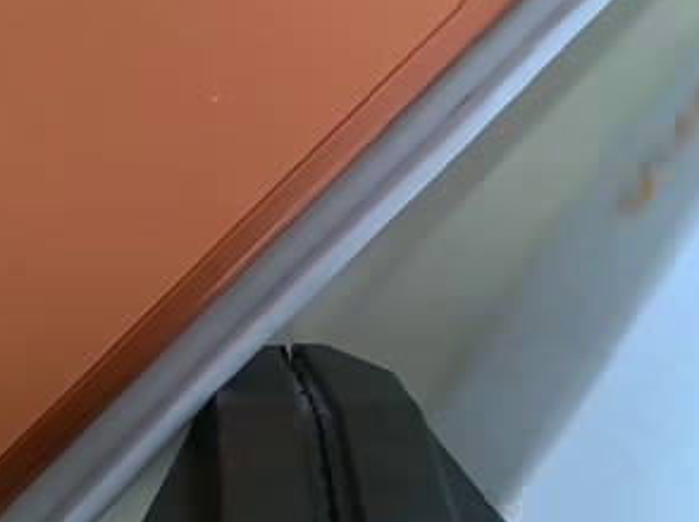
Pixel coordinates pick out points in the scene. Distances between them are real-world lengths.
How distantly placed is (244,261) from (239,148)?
11 millimetres

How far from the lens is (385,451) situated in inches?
2.85

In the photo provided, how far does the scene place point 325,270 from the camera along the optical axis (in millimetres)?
91

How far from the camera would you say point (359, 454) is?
7.1cm

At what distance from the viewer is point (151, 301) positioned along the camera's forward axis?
0.285ft

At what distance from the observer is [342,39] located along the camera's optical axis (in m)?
0.10

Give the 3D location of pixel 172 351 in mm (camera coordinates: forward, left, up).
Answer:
(86, 16, -8)

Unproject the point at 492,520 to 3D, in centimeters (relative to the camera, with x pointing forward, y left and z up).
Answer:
(7.1, -1.0, -1.9)

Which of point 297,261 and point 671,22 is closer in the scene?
point 297,261

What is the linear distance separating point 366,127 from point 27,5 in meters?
0.04

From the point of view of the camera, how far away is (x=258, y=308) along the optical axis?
3.50 inches

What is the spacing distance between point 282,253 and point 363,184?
0.036 feet

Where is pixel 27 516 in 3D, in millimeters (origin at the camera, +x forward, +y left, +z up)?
(79, 28, -23)

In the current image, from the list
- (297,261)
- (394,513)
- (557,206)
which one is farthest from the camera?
(557,206)

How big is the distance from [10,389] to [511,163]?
0.07 metres

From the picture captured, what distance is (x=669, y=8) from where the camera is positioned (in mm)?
136

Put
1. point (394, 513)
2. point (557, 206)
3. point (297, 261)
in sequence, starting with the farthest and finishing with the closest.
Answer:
point (557, 206) → point (297, 261) → point (394, 513)

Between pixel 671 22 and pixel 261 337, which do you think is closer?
pixel 261 337

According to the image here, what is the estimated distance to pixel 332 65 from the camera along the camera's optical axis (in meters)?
0.10

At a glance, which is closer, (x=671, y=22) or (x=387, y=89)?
(x=387, y=89)

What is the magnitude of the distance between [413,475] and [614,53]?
81 millimetres

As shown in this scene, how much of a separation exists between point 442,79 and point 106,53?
3.5 cm

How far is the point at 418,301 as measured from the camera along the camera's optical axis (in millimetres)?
118
